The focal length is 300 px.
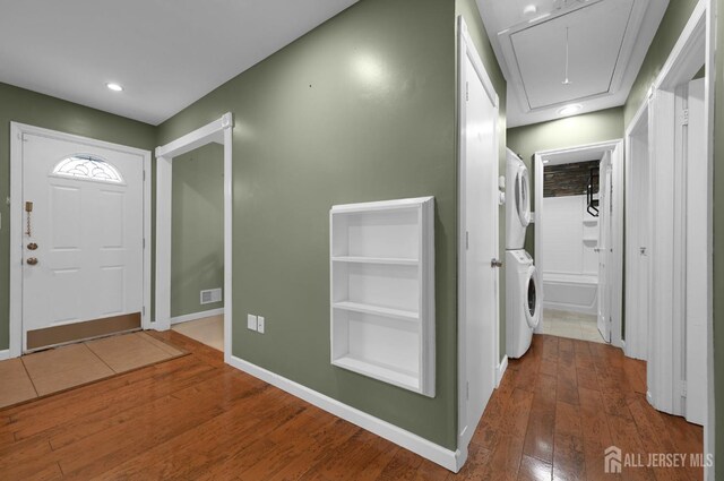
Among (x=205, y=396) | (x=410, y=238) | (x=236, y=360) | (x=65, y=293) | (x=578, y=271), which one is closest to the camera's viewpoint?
(x=410, y=238)

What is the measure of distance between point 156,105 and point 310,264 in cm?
264

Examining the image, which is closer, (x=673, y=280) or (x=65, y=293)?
(x=673, y=280)

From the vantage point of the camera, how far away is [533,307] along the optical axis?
3.10 metres

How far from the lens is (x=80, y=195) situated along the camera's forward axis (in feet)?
10.4

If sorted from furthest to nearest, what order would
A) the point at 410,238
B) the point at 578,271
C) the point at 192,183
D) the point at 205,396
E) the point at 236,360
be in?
the point at 578,271, the point at 192,183, the point at 236,360, the point at 205,396, the point at 410,238

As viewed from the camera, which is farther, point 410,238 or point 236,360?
point 236,360

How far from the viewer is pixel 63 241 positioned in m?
3.06

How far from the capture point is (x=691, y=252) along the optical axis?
1.75 meters

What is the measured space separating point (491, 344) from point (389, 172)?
4.66ft

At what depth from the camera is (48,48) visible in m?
2.21

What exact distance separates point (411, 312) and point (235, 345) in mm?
1779

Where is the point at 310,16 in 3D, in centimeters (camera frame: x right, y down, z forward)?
(-33, -142, 190)

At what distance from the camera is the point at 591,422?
5.86ft

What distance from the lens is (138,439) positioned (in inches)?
64.9

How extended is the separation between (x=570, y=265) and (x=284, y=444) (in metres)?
5.27

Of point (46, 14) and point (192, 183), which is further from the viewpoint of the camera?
point (192, 183)

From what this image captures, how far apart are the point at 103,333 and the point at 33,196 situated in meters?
1.54

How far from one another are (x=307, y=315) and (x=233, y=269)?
37.5 inches

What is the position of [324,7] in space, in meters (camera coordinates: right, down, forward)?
(-0.23, -1.42, 1.82)

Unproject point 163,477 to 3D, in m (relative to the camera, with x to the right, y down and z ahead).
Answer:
(-0.92, 1.09, 1.39)

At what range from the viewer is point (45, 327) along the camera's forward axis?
2.95m

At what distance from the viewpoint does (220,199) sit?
14.0 ft
